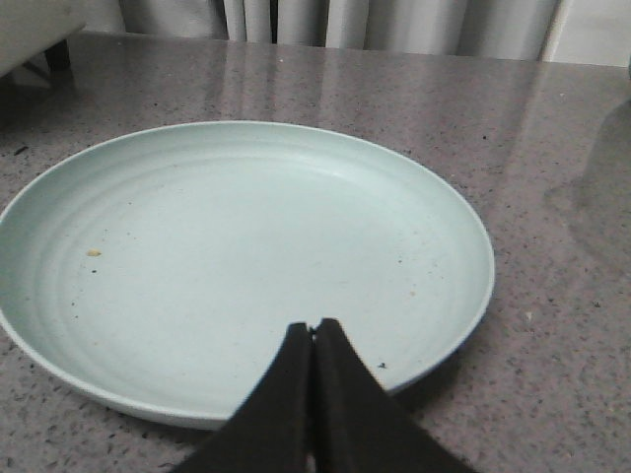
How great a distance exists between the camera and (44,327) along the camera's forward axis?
17.4cm

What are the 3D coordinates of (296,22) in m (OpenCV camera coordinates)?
(-0.018, -0.229, 0.550)

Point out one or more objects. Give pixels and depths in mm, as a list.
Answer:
- pale green plate (119,326): 182 mm

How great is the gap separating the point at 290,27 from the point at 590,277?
43.2 centimetres

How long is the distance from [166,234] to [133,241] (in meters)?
0.015

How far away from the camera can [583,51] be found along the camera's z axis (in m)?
0.580

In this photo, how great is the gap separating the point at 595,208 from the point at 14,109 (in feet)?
1.272

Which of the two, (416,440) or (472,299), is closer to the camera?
(416,440)

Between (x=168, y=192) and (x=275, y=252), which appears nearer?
(x=275, y=252)

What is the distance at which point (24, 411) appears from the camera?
0.504 feet

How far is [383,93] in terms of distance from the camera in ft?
1.444

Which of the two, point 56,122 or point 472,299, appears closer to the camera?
point 472,299

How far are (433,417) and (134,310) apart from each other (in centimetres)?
11.7

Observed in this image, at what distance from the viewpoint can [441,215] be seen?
9.63 inches

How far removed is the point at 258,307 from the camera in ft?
0.645

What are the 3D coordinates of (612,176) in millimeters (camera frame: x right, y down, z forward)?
(207, -33, 338)

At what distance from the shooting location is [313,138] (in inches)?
11.34

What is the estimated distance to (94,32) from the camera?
0.518 meters
